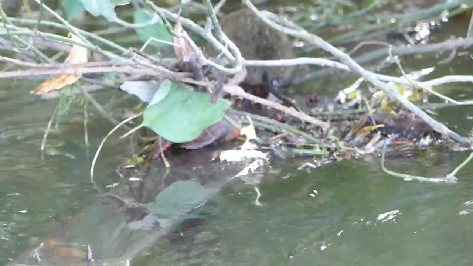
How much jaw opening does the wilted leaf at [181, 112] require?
5.1 cm
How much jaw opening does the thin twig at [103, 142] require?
0.3 cm
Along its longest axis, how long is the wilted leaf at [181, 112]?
9.2 cm
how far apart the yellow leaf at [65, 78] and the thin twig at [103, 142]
6.8 cm
